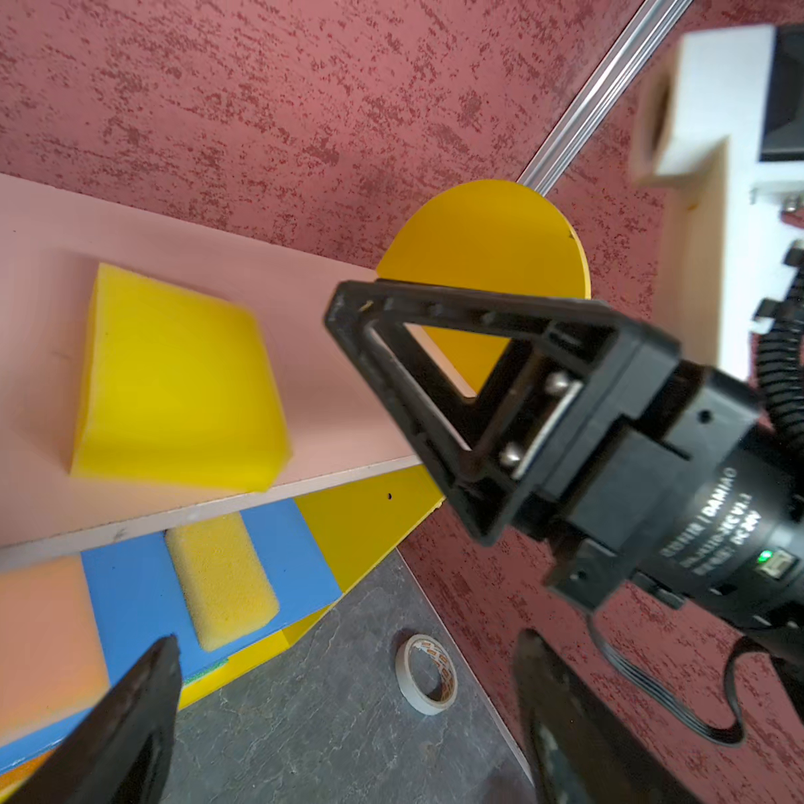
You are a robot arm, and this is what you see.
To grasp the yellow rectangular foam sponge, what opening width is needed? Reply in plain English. About 0.073 m across.
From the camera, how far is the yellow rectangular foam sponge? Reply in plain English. Roughly 0.163 m.
